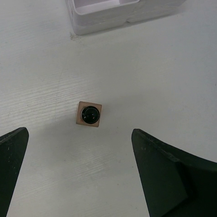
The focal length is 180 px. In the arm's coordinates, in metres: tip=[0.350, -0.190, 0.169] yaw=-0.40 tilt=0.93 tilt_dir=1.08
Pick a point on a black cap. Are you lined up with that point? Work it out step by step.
Black cap: pixel (89, 113)
Going straight down, the gripper lands at: (72, 125)
Offset right in the image ≈ 0.015 m
Offset up in the image ≈ 0.017 m
Image right, in the arm's axes = (cos(yaw), sin(yaw)) = (cos(-0.40), sin(-0.40)) = (0.921, -0.389)
Image up, in the arm's axes = (-sin(yaw), cos(yaw)) = (0.389, 0.921)
Move = offset right * image right + offset up * image up = 0.015 * (0.921, -0.389) + 0.017 * (0.389, 0.921) = (0.020, 0.010) m
New position = tip + move = (0.350, -0.190) + (0.020, 0.010) = (0.370, -0.180) m
Distance to move = sqrt(0.020^2 + 0.010^2) = 0.022 m
Lined up (within 0.02 m)? 0.022 >= 0.02, so no
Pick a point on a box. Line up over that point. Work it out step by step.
Box: pixel (120, 15)
Going straight down, the gripper lands at: (72, 125)
Offset right in the image ≈ 0.069 m
Offset up in the image ≈ 0.166 m
Image right, in the arm's axes = (cos(yaw), sin(yaw)) = (cos(-0.40), sin(-0.40)) = (0.921, -0.389)
Image up, in the arm's axes = (-sin(yaw), cos(yaw)) = (0.389, 0.921)
Move = offset right * image right + offset up * image up = 0.069 * (0.921, -0.389) + 0.166 * (0.389, 0.921) = (0.128, 0.126) m
New position = tip + move = (0.350, -0.190) + (0.128, 0.126) = (0.478, -0.064) m
Distance to move = sqrt(0.128^2 + 0.126^2) = 0.180 m
Already lined up (within 0.02 m)? 0.180 >= 0.02, so no
